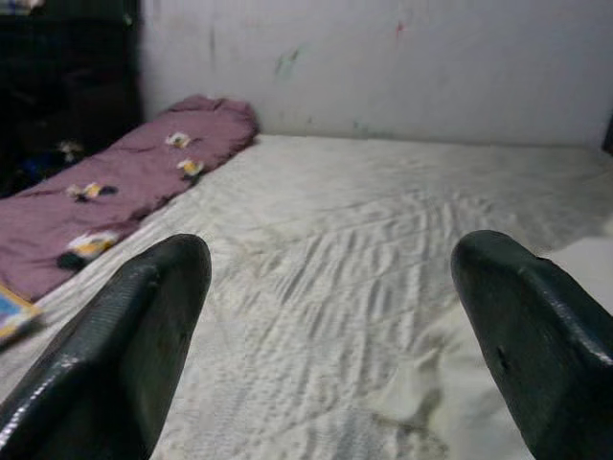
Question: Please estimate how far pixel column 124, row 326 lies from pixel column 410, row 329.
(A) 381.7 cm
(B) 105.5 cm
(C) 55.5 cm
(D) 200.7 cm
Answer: C

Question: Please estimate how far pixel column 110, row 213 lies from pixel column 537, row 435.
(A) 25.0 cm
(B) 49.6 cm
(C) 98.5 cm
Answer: C

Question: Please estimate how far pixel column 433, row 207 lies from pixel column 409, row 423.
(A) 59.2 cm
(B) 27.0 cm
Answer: A

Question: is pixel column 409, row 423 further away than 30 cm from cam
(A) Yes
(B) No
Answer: A

